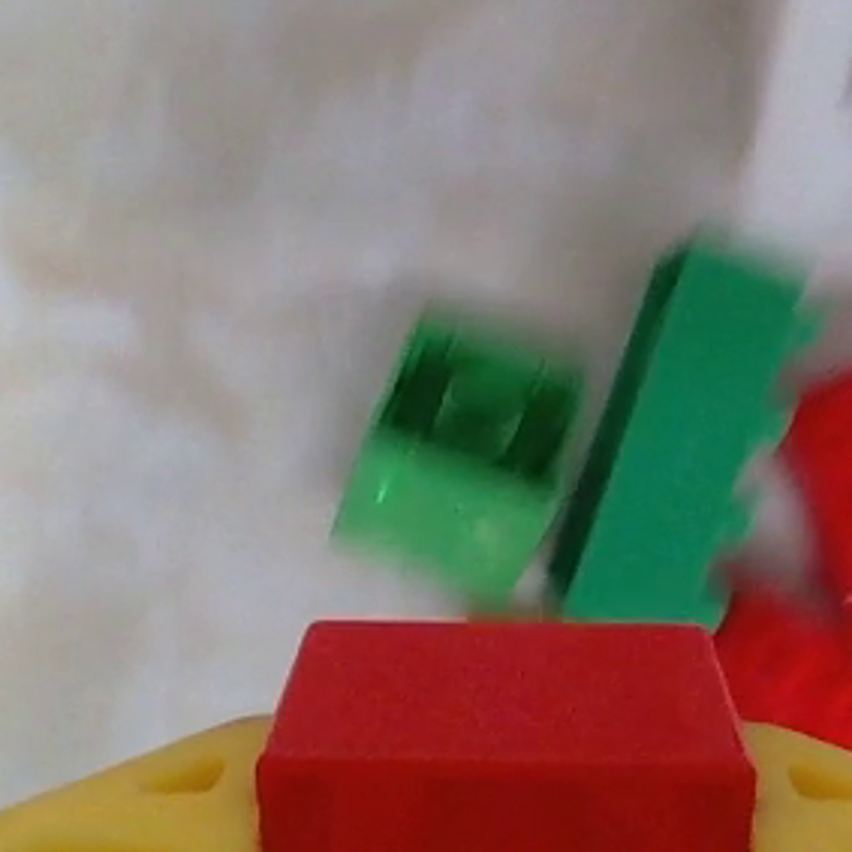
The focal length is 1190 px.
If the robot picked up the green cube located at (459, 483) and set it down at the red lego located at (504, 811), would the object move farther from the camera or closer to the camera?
closer
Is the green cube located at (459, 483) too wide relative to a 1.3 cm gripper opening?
yes
